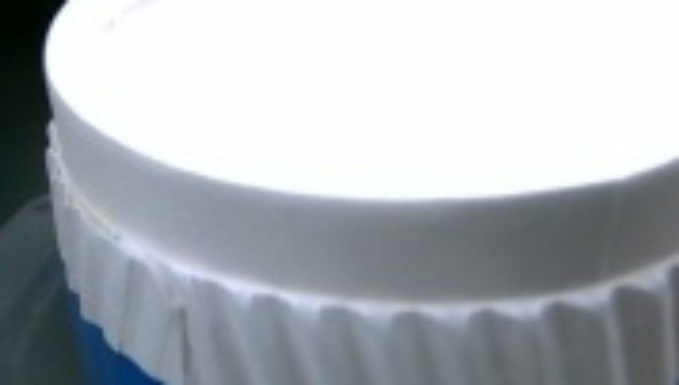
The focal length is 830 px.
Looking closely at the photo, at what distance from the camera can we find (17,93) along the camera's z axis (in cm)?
127.9

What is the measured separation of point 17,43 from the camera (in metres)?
1.235

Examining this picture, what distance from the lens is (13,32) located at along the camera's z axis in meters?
1.221

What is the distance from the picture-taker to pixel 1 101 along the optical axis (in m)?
1.276

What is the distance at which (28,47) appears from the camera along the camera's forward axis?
4.092ft

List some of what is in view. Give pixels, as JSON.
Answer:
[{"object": "blue top cup", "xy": [417, 123]}]
